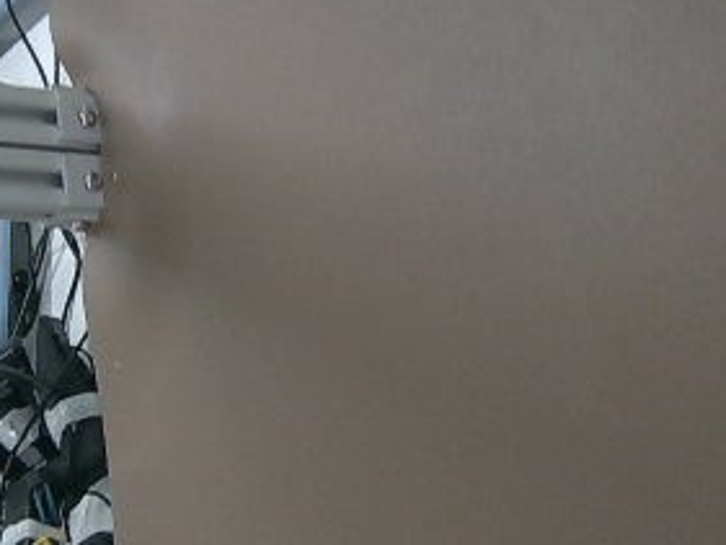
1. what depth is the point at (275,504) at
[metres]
~0.500 m
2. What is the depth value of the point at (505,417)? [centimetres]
~40.2 cm
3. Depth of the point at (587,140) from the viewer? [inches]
~14.9 in
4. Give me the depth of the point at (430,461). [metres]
~0.429 m
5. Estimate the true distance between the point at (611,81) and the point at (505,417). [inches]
~4.5 in
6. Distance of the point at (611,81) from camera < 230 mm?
No
